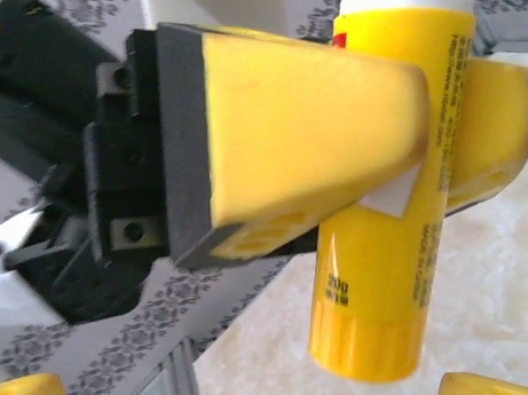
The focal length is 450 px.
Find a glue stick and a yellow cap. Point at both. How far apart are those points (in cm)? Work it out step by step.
Glue stick: at (407, 2), depth: about 7.6 cm
Yellow cap: at (361, 349), depth: about 9.0 cm
Difference across the image: about 6.3 cm
Depth difference = 9.0 - 7.6 = 1.4 cm
Distance = sqrt(difference across the image^2 + depth difference^2) = sqrt(6.3^2 + 1.4^2) = 6.5 cm
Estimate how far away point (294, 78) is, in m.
0.07
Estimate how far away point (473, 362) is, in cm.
42.7
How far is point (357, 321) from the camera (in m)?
0.09
